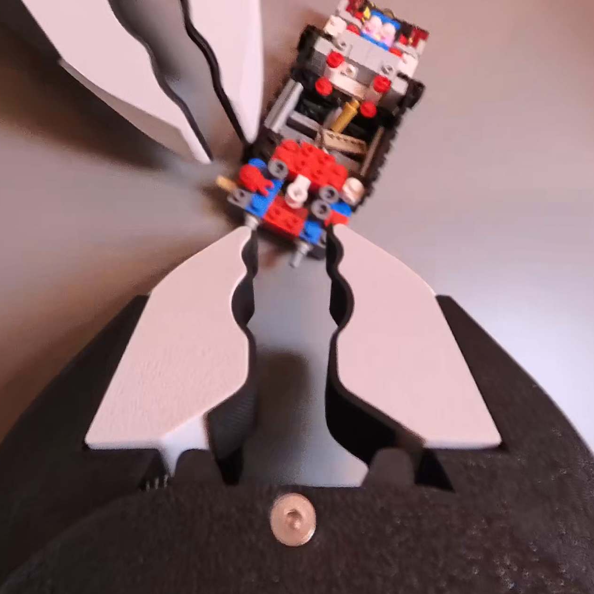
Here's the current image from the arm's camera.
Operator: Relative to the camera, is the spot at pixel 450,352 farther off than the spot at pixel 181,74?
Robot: no
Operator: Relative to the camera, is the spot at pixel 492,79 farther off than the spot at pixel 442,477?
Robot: yes
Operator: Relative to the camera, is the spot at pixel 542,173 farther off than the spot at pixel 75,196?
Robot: yes
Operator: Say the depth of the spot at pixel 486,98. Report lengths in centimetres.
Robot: 20.9
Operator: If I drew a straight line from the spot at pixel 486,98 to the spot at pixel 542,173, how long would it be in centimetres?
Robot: 5.4
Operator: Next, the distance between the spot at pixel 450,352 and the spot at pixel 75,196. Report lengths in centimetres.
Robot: 15.0
